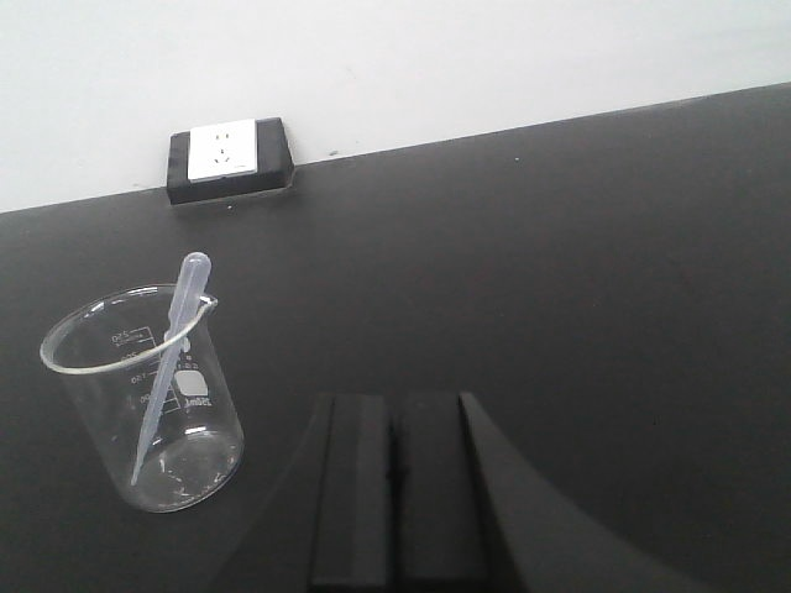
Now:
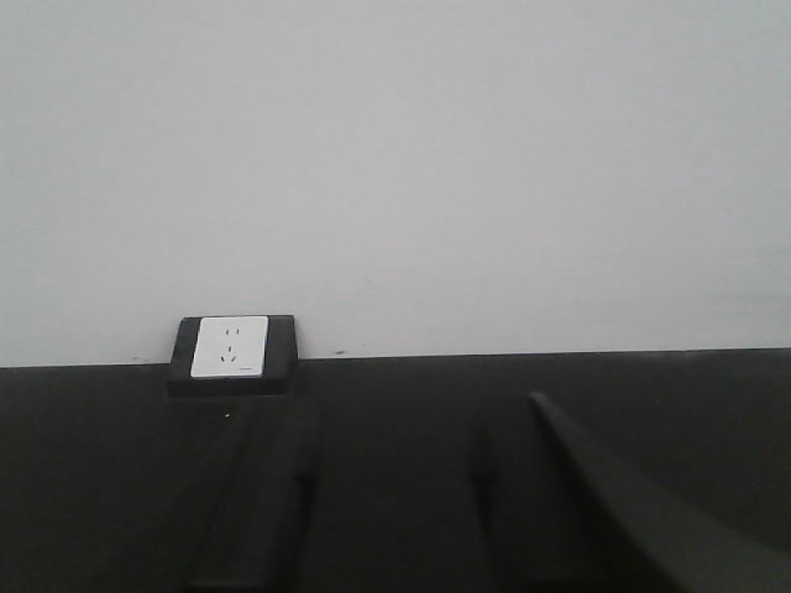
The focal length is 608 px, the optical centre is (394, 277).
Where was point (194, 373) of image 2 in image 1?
[191, 176]
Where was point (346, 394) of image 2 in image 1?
[342, 179]
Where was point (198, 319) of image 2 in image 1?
[187, 132]
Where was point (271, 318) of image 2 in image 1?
[258, 122]
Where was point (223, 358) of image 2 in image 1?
[217, 160]
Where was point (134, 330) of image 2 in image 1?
[128, 154]
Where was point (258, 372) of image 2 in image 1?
[253, 168]
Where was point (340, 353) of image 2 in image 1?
[334, 154]
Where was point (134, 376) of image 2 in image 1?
[136, 196]
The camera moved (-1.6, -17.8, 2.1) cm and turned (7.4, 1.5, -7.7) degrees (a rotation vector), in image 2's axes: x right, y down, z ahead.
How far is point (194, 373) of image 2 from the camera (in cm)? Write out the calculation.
Same point in image 1: (191, 176)
Lens distortion: small
Corrected for the turn = (191, 176) rotated by (-7.4, -1.5, 7.7) degrees = (187, 228)
Shift in y = 228 - 373 = -145 px
Pixels from centre = 228 - 277 = -49 px
Depth = (focal length * move down - pixels from centre * move ahead) / shift = (608 * (-17.8) - (-49) * 2.1) / (-145) = (-10822.4 - (-102.9)) / (-145) = -10719.5 / (-145) = 73.9 cm
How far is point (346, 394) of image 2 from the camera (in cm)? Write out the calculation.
Same point in image 1: (342, 179)
Lens distortion: small
Corrected for the turn = (342, 179) rotated by (-7.4, -1.5, 7.7) degrees = (335, 251)
Shift in y = 251 - 394 = -143 px
Pixels from centre = 251 - 277 = -26 px
Depth = (focal length * move down - pixels from centre * move ahead) / shift = (608 * (-17.8) - (-26) * 2.1) / (-143) = (-10822.4 - (-54.6)) / (-143) = -10767.8 / (-143) = 75.3 cm
